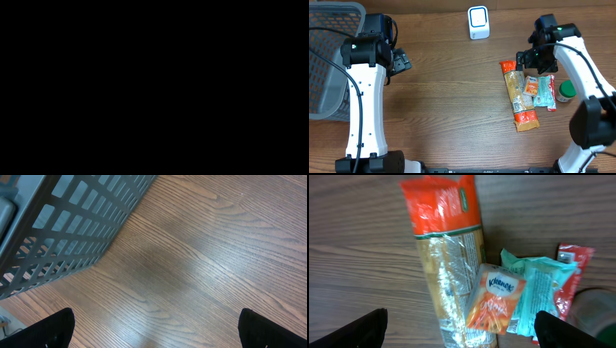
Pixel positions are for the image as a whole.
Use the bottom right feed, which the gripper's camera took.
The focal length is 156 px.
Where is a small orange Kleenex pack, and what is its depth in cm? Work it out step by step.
Location: (494, 297)
Opposite edges: (480, 329), (505, 269)
Apparent size = √((505 − 480)² + (329 − 269)²) = 65 px
Real size ≈ 7.6 cm
Distance from the camera = focal length × real size ÷ apparent size = 156 × 7.6 ÷ 65 = 18.2 cm
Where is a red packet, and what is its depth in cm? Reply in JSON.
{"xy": [572, 278], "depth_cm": 18.1}
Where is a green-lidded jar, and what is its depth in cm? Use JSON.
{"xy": [597, 315], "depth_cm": 16.1}
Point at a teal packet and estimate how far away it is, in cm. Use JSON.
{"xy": [539, 290], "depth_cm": 18.0}
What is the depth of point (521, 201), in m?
0.180
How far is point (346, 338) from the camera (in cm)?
6.4
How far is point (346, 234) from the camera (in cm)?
23.5
